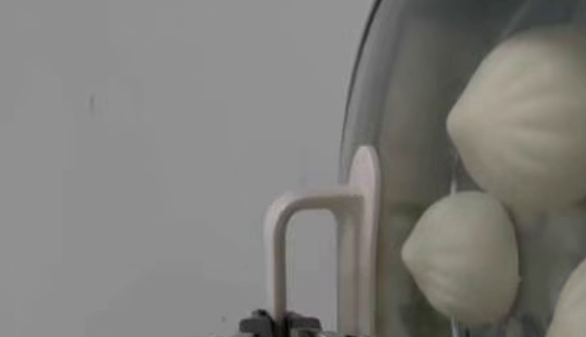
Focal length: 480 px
**camera to the spot at [444, 263] distance pls**
27.6 cm

**Give me the range from the camera to the spot at [46, 138].**
48.3 cm

**How far do you reckon the spot at [191, 243] is from the spot at [19, 161]?**
19.8 cm

**Where along the depth axis is the spot at [161, 169], counting from the camera?**
49.1 cm

